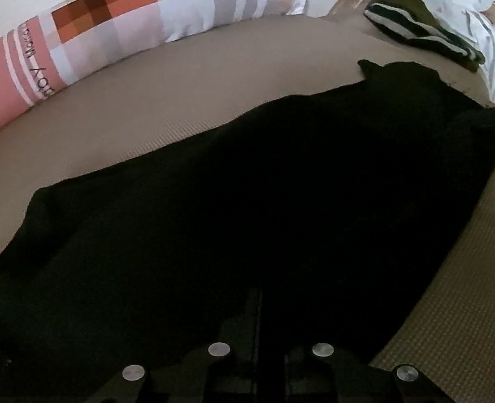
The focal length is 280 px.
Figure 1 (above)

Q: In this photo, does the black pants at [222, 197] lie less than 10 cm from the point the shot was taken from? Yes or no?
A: no
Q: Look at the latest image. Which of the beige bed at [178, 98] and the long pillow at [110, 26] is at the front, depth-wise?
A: Going with the beige bed.
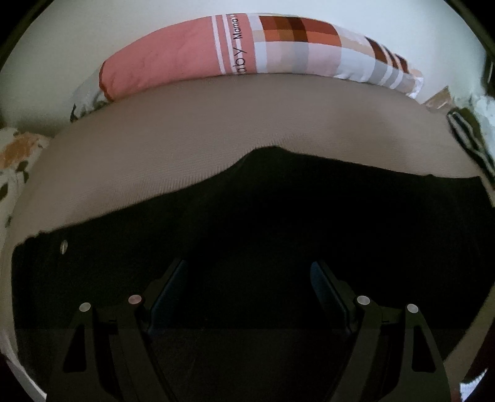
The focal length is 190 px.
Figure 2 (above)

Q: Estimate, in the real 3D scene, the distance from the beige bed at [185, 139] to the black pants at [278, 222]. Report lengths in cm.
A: My estimate is 16.4 cm.
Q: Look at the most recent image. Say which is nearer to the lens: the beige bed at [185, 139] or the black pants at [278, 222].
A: The black pants are the nearer one.
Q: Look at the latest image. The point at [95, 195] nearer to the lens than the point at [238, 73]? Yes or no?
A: yes
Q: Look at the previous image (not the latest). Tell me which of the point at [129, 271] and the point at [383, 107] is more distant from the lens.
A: My answer is the point at [383, 107].
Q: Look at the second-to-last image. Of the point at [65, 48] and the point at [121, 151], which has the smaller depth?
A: It looks like the point at [121, 151] is nearer.
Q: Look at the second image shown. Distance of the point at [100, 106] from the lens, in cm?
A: Looks like 33.2 cm.
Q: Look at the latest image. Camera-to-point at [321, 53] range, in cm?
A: The depth is 28.2 cm.
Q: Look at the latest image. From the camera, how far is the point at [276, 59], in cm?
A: I'd estimate 30.3 cm.
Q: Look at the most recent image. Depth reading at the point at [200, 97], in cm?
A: 28.5 cm.
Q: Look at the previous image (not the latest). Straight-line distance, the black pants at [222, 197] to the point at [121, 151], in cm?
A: Around 13.5 cm, point to point.
